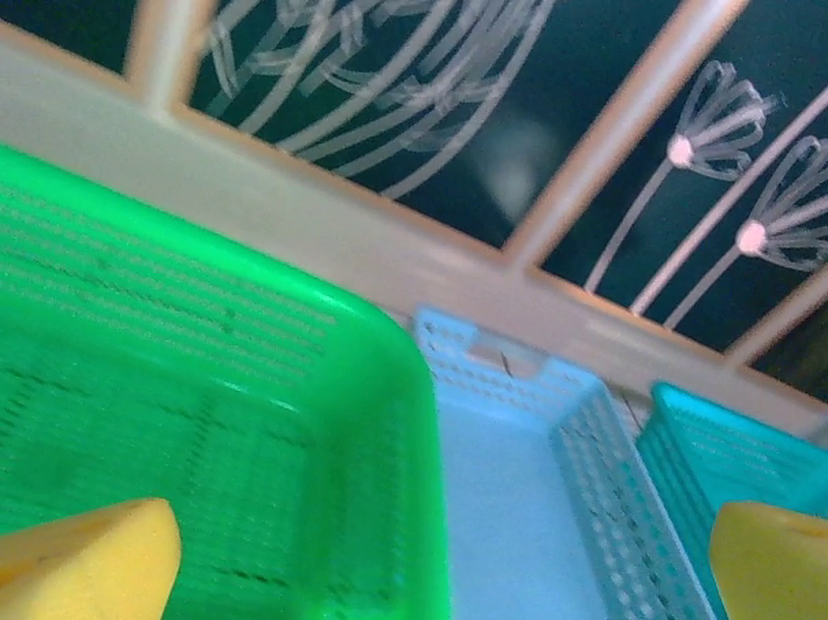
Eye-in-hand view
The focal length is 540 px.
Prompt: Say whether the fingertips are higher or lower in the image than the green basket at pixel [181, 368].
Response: lower

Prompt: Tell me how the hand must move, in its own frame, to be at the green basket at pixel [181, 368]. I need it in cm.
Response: left 18, down 12 and forward 25

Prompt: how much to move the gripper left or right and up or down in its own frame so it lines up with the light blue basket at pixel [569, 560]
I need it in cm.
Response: right 11 and down 29

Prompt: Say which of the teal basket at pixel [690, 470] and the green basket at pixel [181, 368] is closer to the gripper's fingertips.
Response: green basket

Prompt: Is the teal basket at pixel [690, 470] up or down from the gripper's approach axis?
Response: down

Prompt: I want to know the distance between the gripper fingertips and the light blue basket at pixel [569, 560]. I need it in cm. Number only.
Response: 39

